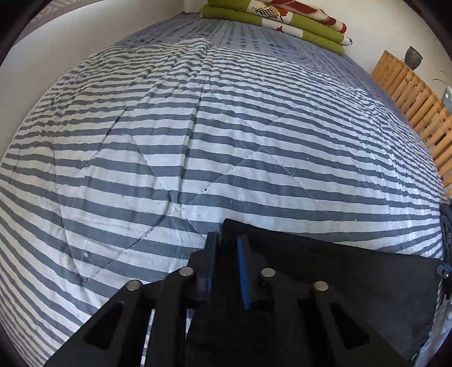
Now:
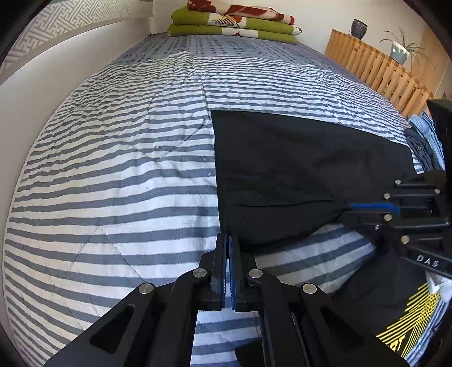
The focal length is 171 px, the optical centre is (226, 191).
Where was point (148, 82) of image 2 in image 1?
[130, 82]
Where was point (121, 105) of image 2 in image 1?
[80, 125]
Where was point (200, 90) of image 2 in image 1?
[189, 118]
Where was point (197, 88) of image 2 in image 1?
[187, 111]
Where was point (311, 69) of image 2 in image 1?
[362, 96]
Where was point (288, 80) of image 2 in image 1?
[336, 113]
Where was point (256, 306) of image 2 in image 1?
on the gripper
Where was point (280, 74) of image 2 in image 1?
[327, 100]
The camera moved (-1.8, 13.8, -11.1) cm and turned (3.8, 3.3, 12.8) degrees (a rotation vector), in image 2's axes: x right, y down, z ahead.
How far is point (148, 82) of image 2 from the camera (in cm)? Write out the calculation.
Match in image 1: (130, 82)
Lens distortion: too large to triangulate
Depth ~ 32.1 cm
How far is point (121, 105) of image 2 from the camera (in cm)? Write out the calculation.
Match in image 1: (80, 125)
Lens distortion: too large to triangulate
Depth ~ 26.3 cm
